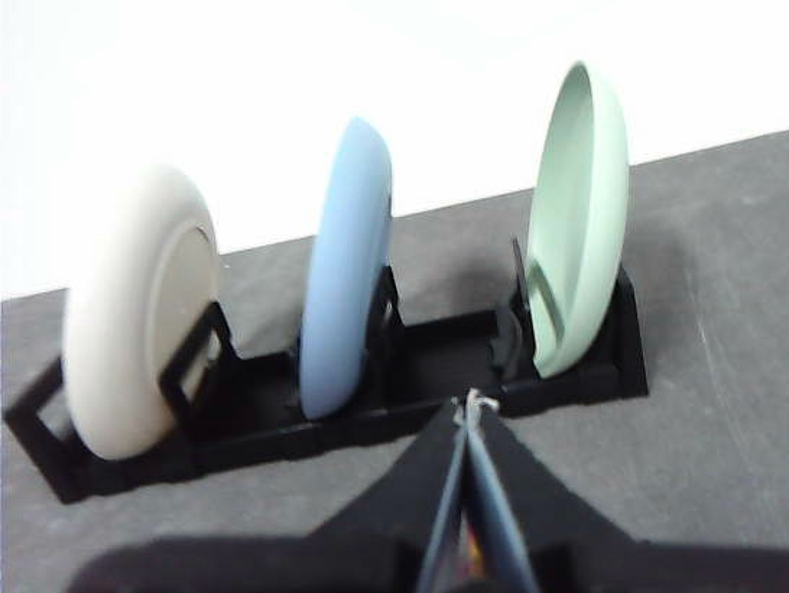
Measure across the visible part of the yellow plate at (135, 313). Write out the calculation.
Actual size ≈ 17.8 cm
Edge pixels: (89, 449), (183, 174)
Size in pixels = sqrt((183 - 89)^2 + (449 - 174)^2) = 291 px
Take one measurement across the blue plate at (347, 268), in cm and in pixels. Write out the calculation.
Actual size ≈ 18.3 cm
Edge pixels: (311, 420), (379, 133)
Size in pixels = sqrt((379 - 311)^2 + (420 - 133)^2) = 295 px
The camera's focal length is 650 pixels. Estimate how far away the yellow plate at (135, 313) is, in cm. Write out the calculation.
Distance = focal length * actual size / size in pixels = 650 * 17.8 / 291 = 39.8 cm
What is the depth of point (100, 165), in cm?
75.9
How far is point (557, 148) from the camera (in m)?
0.49
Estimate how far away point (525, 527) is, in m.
0.08
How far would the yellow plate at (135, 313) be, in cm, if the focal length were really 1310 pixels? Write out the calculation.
Distance = focal length * actual size / size in pixels = 1310 * 17.8 / 291 = 80.1 cm
